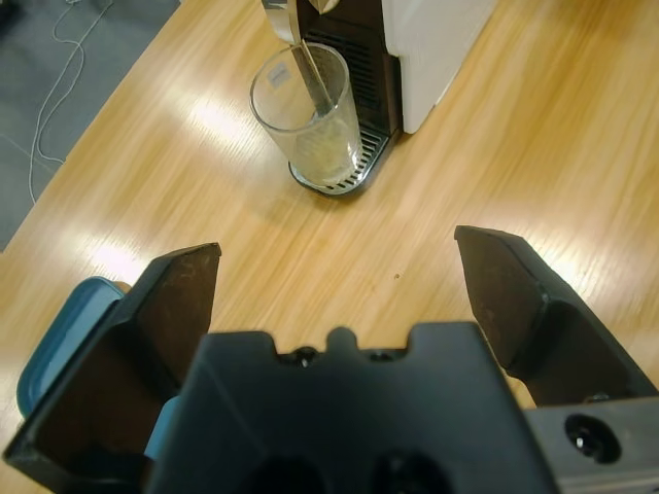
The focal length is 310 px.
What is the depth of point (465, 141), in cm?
28.7
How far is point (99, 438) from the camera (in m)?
0.063
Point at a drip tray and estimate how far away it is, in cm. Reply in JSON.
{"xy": [350, 184], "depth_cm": 28.1}
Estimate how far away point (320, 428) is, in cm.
4.3
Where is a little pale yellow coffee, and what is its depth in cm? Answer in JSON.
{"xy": [324, 159], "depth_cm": 24.9}
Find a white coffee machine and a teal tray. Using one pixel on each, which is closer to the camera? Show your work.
White coffee machine: pixel (438, 42), depth ≈ 23.6 cm
Teal tray: pixel (57, 345), depth ≈ 33.8 cm
Depths: 23.6 < 33.8
Closer to the camera: white coffee machine
